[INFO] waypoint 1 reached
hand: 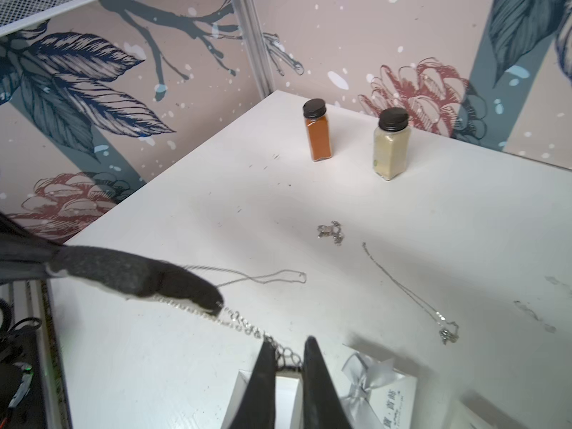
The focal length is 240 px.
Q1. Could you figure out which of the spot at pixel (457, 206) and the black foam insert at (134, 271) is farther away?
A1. The spot at pixel (457, 206) is further.

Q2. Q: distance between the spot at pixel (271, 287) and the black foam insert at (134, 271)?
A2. They're about 28.5cm apart.

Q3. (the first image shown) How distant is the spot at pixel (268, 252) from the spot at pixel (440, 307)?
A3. roughly 24.7cm

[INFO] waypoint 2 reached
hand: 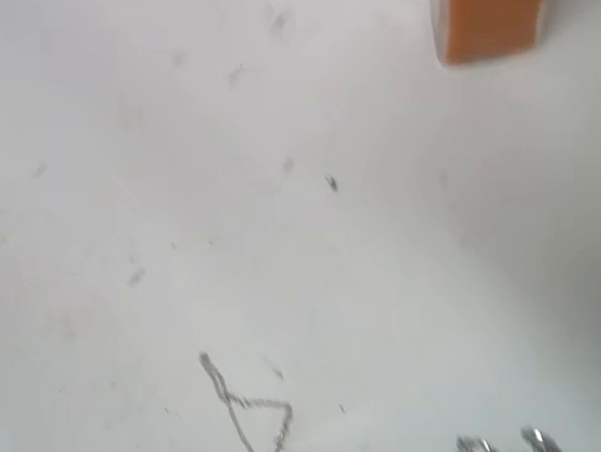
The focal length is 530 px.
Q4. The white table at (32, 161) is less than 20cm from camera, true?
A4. nope

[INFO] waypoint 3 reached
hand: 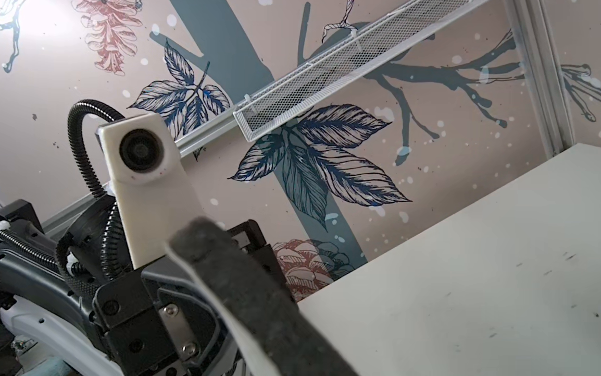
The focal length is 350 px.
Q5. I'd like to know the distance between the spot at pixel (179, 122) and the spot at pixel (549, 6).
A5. About 69.1cm apart.

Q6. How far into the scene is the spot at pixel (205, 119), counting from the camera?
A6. 67.7cm or so.

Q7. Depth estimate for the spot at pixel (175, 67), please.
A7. Estimated at 65.1cm.

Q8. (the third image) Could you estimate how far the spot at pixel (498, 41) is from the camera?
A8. Roughly 68.1cm from the viewpoint.

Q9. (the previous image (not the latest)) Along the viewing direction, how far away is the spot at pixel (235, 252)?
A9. Its depth is about 26.5cm.

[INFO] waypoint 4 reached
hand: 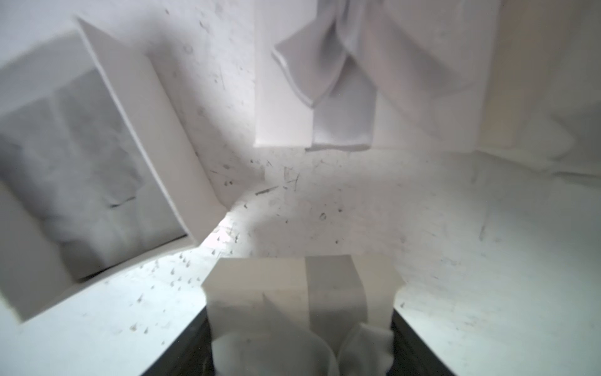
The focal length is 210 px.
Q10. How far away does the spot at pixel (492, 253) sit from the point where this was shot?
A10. That's 12.0cm.

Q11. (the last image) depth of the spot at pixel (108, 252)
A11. About 9.2cm.

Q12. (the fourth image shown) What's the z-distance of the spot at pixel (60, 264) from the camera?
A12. That's 9.0cm.

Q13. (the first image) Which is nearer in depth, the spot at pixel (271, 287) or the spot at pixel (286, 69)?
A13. The spot at pixel (271, 287) is nearer.

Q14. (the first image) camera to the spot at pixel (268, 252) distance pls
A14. The camera is 40.0cm from the spot at pixel (268, 252).

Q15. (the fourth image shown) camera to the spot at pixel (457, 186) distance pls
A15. I'd estimate 11.1cm.

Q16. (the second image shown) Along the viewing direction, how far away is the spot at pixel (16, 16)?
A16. Estimated at 35.3cm.

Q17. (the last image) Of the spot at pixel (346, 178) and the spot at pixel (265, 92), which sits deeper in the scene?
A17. The spot at pixel (346, 178) is more distant.

